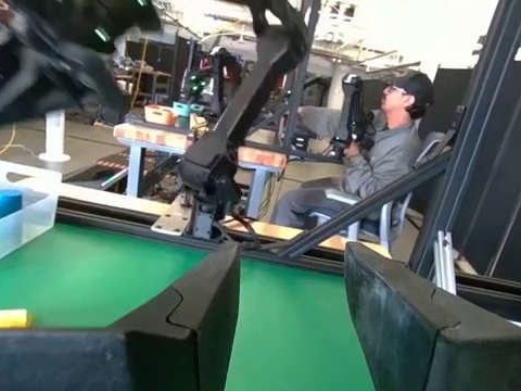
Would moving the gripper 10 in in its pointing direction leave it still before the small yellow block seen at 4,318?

no

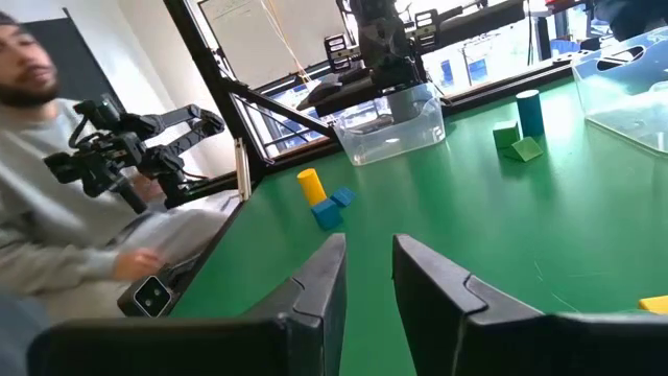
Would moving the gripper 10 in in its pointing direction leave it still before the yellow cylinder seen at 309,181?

yes

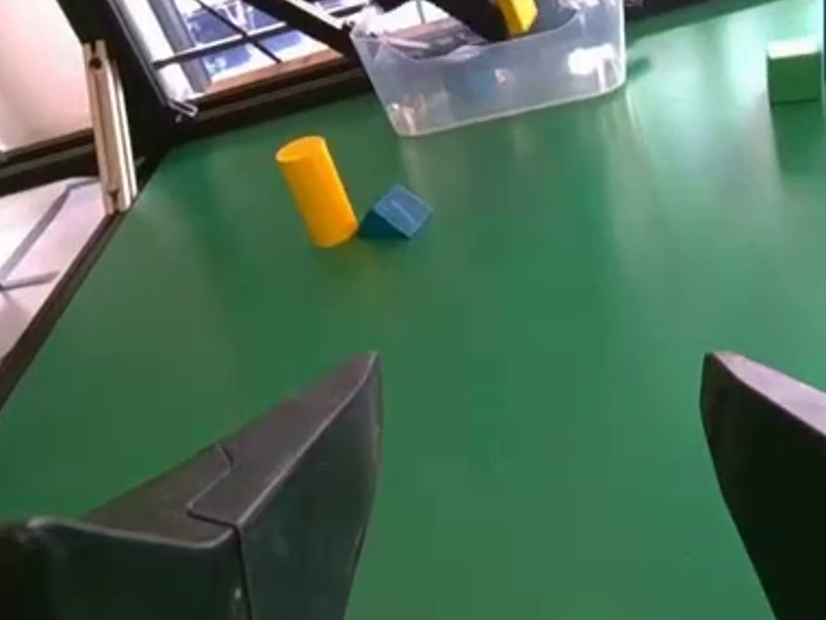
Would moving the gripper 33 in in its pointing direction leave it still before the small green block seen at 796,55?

no

